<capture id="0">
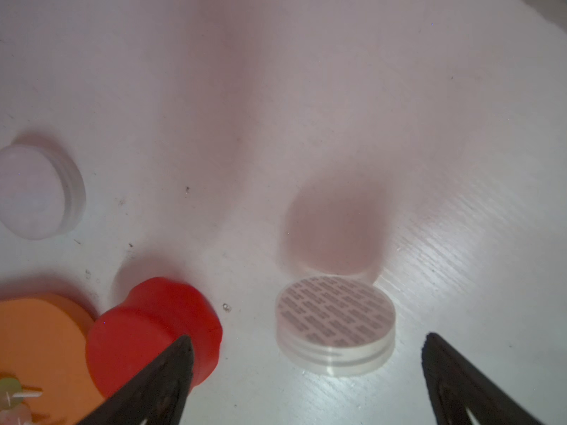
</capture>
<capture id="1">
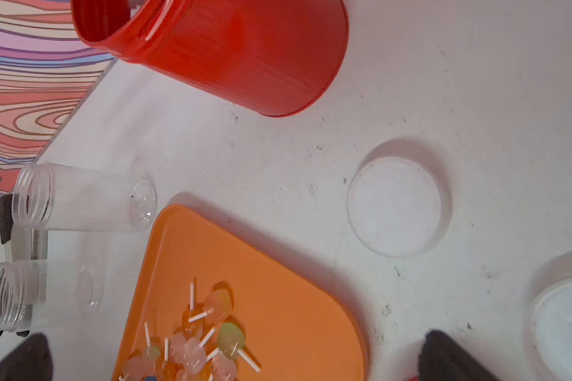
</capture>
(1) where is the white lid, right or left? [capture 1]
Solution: right
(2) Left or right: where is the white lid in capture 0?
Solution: left
